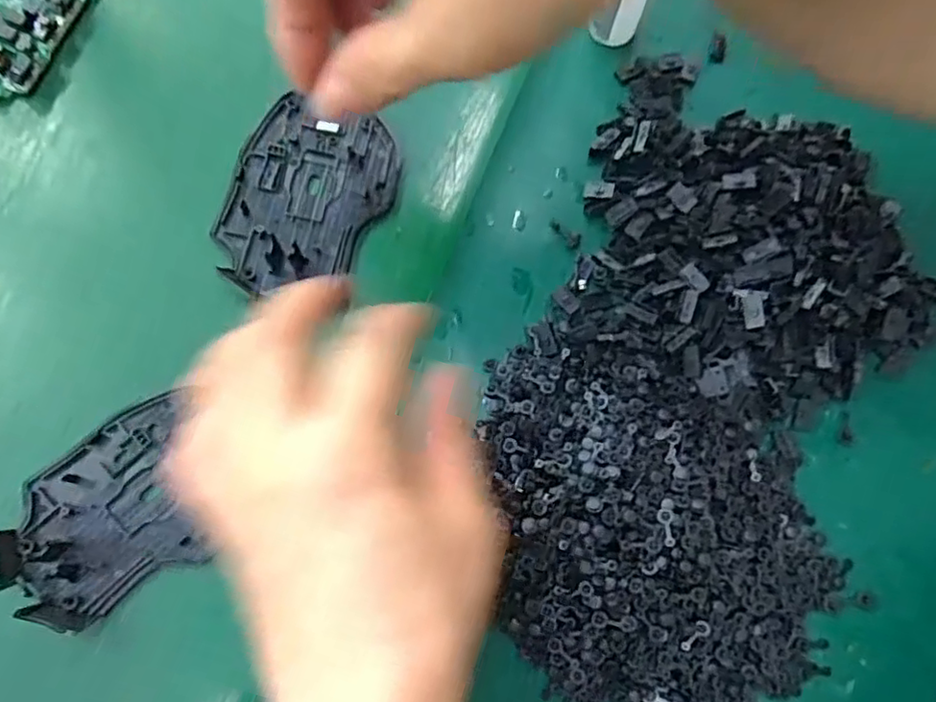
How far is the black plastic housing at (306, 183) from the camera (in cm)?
29.3
